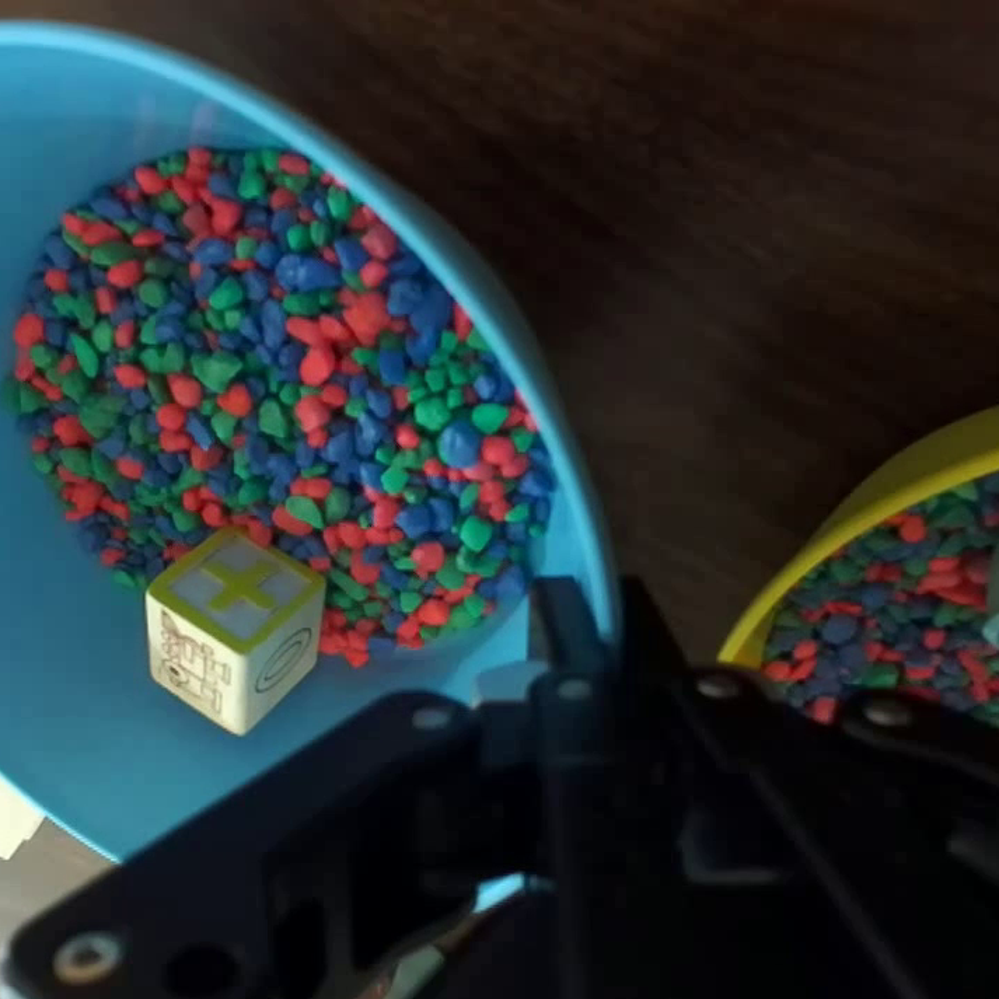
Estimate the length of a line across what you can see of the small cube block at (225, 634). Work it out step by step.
True size ≈ 4.2 cm
Edges: (181, 699), (280, 555)
Size in the image = sqrt((280 - 181)^2 + (699 - 555)^2) = 175 px
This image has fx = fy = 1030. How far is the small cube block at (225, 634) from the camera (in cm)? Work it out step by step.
Distance = focal length * true size / size in the image = 1030 * 4.2 / 175 = 24.7 cm
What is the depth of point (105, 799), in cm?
23.8
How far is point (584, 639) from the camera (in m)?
0.145
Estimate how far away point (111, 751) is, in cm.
24.6
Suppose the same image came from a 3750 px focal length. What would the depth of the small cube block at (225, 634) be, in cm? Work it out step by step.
Distance = focal length * true size / size in the image = 3750 * 4.2 / 175 = 90.0 cm
